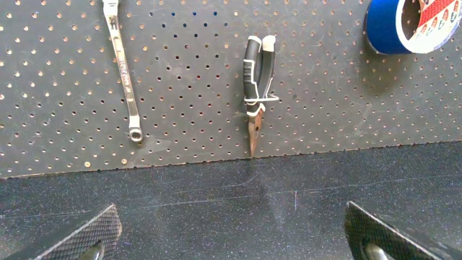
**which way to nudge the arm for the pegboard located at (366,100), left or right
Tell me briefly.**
Right, as far as I can tell.

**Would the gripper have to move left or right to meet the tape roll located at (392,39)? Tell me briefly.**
The tape roll located at (392,39)? right.

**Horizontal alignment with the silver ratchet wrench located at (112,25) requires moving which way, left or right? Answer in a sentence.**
Pretty sure it's left.

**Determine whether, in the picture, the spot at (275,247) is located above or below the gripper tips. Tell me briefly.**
The spot at (275,247) appears below the gripper tips in the picture.

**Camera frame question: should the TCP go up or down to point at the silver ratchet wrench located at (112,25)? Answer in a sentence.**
Camera frame says up.

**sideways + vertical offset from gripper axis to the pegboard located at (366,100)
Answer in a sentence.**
It's 19.9 cm to the right and 4.5 cm down in the gripper's frame.

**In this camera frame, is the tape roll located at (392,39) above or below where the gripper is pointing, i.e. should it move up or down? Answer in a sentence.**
Nudge it up.

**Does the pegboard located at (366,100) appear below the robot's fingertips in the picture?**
No.

